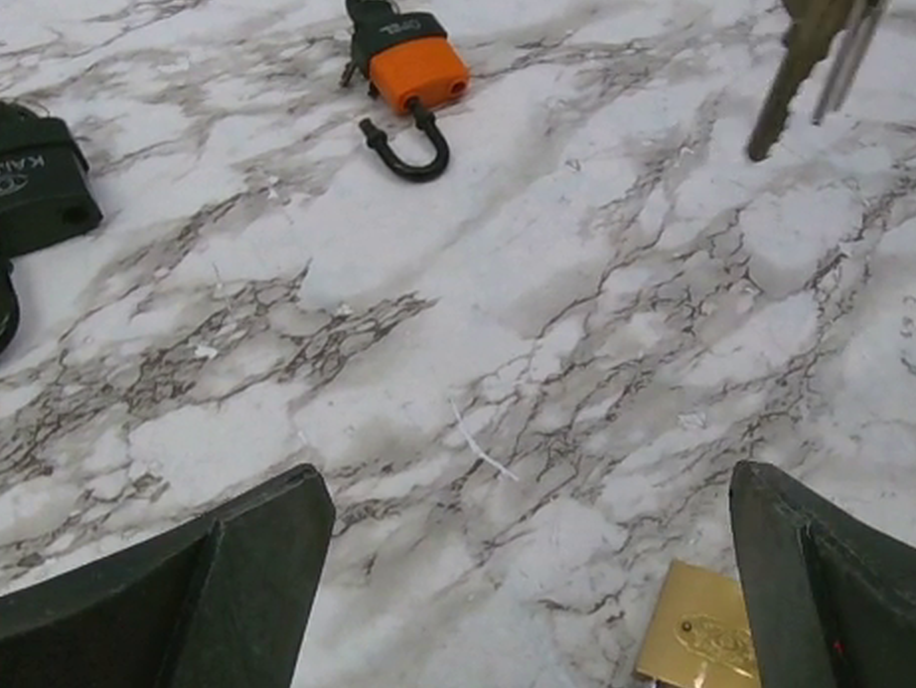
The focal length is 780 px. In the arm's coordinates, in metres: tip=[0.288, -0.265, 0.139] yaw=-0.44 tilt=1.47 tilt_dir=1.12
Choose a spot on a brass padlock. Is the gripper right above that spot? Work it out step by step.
Brass padlock: pixel (698, 651)
Spot straight below the gripper: (517, 656)
Gap right in the picture: about 0.055 m
Gap up in the picture: about -0.003 m
Picture right, in the arm's axes = (cos(yaw), sin(yaw)) = (cos(-0.44), sin(-0.44)) = (0.905, -0.426)
Picture up, in the arm's axes = (-sin(yaw), cos(yaw)) = (0.426, 0.905)
Move = gap right * picture right + gap up * picture up = 0.055 * (0.905, -0.426) + (-0.003) * (0.426, 0.905) = (0.048, -0.026) m
Goal = tip + move = (0.288, -0.265) + (0.048, -0.026) = (0.336, -0.291) m
Length of the move = sqrt(0.048^2 + (-0.026)^2) = 0.055 m
Lined up (within 0.02 m)? 0.055 >= 0.02, so no
